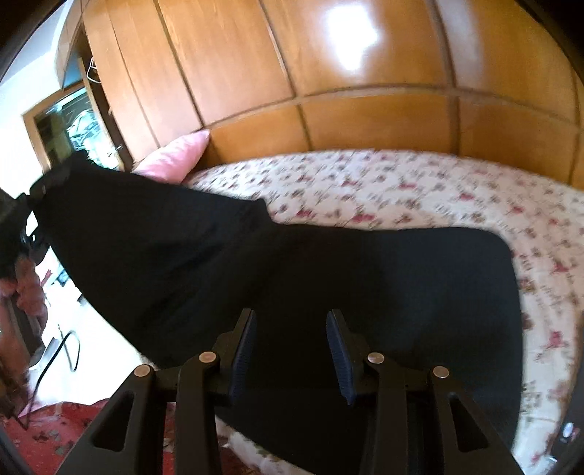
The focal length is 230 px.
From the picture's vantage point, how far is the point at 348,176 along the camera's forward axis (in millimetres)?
357

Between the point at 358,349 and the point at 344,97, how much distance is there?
534 millimetres

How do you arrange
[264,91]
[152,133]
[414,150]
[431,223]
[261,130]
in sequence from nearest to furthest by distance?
[431,223], [414,150], [264,91], [261,130], [152,133]

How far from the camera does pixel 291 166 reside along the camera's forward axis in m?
0.471

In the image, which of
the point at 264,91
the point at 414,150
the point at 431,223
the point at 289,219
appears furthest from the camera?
the point at 264,91

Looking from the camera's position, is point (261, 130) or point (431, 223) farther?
point (261, 130)

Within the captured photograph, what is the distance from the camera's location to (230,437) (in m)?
0.122

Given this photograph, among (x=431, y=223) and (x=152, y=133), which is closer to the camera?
(x=431, y=223)

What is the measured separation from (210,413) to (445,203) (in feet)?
1.043

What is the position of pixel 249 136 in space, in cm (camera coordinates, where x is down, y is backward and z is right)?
(-36.3, -62.1, -12.4)

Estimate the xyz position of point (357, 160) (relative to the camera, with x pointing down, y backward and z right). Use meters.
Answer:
(-0.184, -0.404, 0.133)

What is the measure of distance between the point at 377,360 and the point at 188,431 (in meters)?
0.067

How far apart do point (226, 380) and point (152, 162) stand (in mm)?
733

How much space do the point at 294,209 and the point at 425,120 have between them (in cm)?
37.1

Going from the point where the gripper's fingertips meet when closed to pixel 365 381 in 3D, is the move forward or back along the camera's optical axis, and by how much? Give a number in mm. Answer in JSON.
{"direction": "back", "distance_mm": 64}

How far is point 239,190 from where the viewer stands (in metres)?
0.456

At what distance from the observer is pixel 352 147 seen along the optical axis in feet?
1.642

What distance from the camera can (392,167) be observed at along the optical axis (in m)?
0.349

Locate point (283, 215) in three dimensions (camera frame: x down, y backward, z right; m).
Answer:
(-0.054, -0.317, -0.010)

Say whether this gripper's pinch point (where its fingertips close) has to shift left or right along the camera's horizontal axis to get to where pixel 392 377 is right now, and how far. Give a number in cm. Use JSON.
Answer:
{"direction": "right", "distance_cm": 3.4}

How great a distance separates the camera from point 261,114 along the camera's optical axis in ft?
1.798

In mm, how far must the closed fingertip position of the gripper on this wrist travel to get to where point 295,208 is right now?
219

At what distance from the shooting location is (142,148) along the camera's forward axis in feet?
2.970

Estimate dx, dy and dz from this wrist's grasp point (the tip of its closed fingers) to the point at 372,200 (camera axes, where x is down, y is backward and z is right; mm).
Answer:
(-110, -158, 113)

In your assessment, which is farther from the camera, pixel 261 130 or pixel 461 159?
pixel 261 130

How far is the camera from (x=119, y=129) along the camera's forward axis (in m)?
0.876

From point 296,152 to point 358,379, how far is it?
24.34 inches
